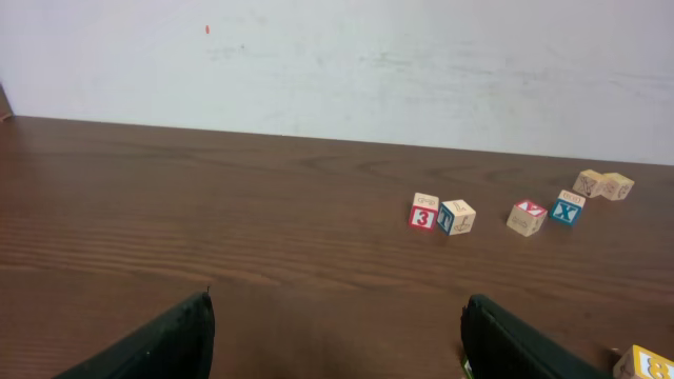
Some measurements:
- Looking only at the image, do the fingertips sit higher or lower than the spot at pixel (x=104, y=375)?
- In the image, the fingertips appear higher than the spot at pixel (x=104, y=375).
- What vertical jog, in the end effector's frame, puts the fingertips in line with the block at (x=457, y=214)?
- The TCP, moving up or down in the gripper's frame to center on the block at (x=457, y=214), needs to go 4.8 in down.
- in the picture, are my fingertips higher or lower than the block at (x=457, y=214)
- The fingertips are lower in the picture.
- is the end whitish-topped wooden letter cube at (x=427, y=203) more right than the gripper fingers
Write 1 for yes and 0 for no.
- 1
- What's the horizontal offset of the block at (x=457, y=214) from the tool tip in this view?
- It's 5.2 in to the right.
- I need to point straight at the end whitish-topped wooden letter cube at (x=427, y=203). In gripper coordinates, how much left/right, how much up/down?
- Move the gripper 4.0 in to the right and 4.6 in down.
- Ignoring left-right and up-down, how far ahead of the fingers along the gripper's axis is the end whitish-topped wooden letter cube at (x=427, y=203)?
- It's 11.0 in.
